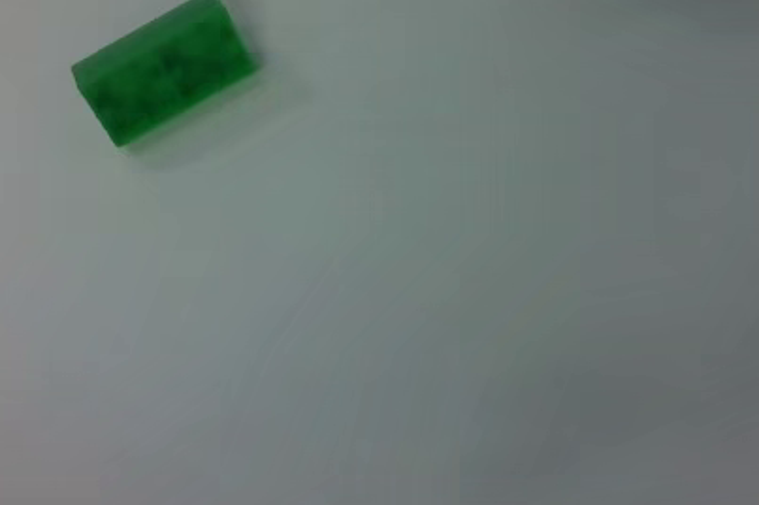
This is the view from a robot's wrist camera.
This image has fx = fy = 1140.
[INFO] the green block at [185, 57] distance from viewpoint: 215 millimetres
[INFO] the green block at [185, 57] longest visible dimension: 31 millimetres
[INFO] width across the green block at [185, 57]: 17 millimetres
